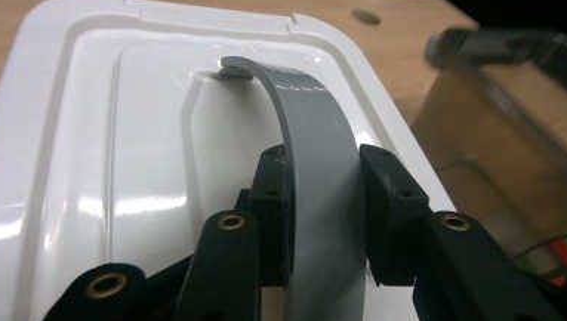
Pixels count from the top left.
how much further is the surface at <419, 73> than the surface at <91, 30> from the cam
26.8cm.
How far back from the lens is the surface at <64, 175>?
10.6cm.
Range to the surface at <375, 22>?
51.3cm.
Give the range difference of the surface at <102, 255> relative to the surface at <409, 230>.
2.6cm.
What's the range from the camera to the surface at <131, 61>?
16.2cm.
Can you measure the surface at <64, 175> to the surface at <91, 30>?
10.2cm.
